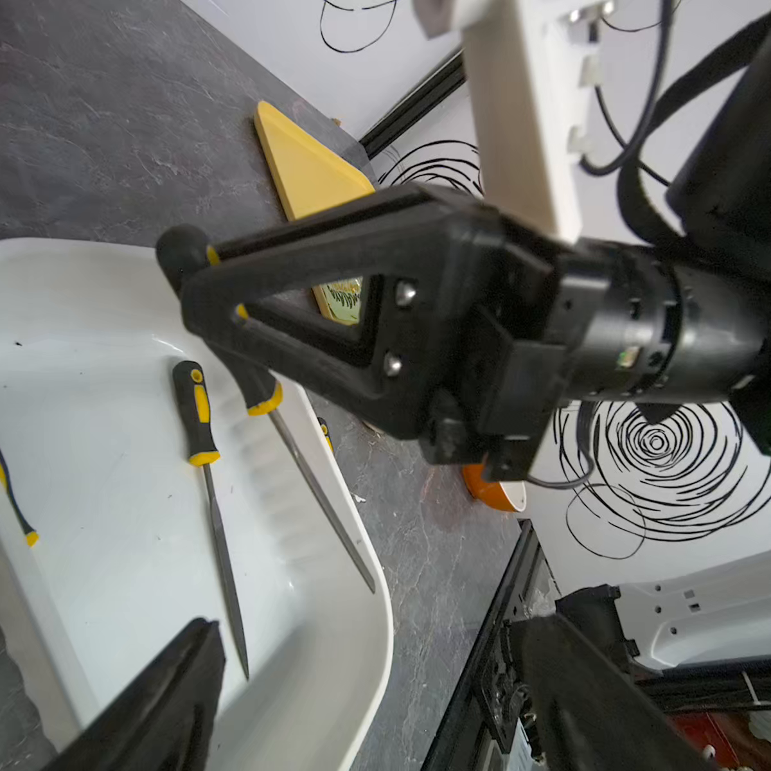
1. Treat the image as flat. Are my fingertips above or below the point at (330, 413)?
below
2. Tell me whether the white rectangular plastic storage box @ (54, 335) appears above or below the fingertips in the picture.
above
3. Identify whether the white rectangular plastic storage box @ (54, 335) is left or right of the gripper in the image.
left
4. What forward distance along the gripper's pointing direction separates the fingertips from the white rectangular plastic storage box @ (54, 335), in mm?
140
